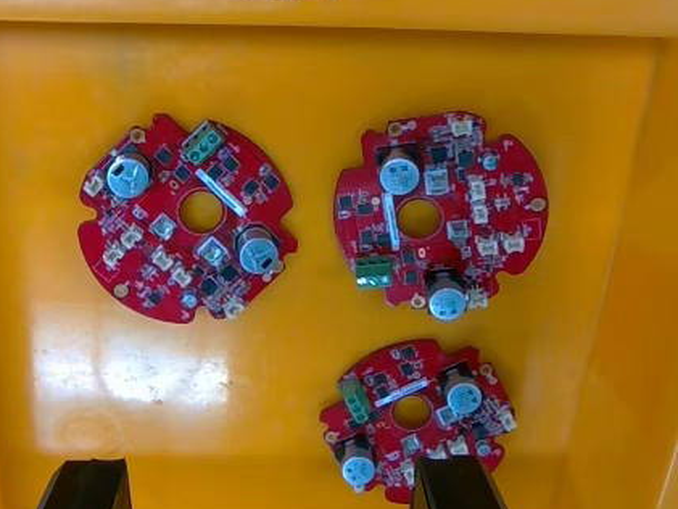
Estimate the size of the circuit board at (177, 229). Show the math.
True span ≈ 9.1 cm
Endpoints: (113, 294), (258, 148)
Apparent span = √((258 − 113)² + (294 − 148)²) = 206 px
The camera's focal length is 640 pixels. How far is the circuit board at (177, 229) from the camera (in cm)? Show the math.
Distance = focal length × true span / apparent span = 640 × 9.1 / 206 = 28.3 cm
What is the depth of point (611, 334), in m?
0.296
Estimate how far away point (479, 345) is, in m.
0.309
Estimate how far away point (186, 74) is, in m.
0.261
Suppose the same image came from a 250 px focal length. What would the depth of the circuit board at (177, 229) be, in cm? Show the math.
Distance = focal length × true span / apparent span = 250 × 9.1 / 206 = 11.0 cm
